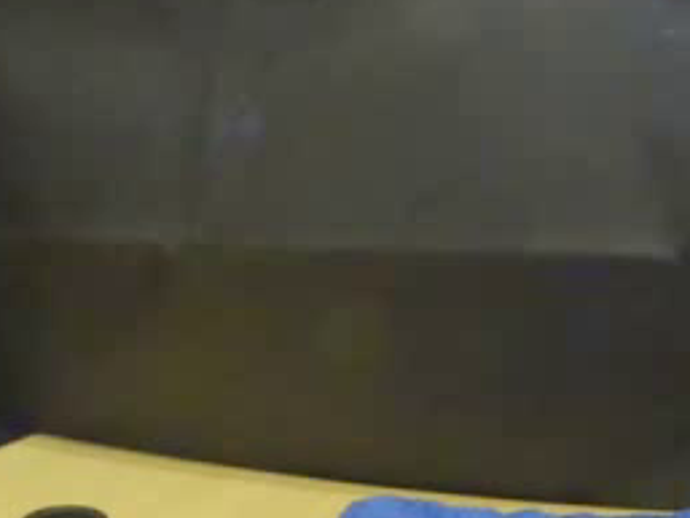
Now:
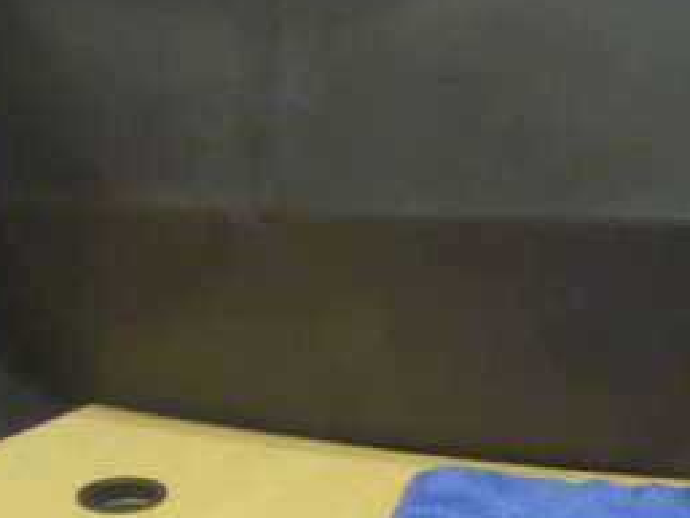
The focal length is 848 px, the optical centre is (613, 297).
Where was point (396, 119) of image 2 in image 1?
[328, 151]
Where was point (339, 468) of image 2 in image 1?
[275, 497]
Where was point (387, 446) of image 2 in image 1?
[323, 477]
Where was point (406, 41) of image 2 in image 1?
[339, 73]
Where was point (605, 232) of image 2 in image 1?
[533, 262]
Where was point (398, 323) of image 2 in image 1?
[332, 353]
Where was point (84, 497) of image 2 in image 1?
out of view
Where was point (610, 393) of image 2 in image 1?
[541, 421]
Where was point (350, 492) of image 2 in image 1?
out of view
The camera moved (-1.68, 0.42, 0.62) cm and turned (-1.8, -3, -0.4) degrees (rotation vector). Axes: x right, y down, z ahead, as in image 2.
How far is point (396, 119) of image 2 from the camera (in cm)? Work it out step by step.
Match in image 1: (328, 151)
Lens distortion: too large to triangulate
Depth ≈ 52.6 cm
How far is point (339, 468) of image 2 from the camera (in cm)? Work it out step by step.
Match in image 1: (275, 497)
Lens distortion: too large to triangulate
Depth ≈ 53.4 cm
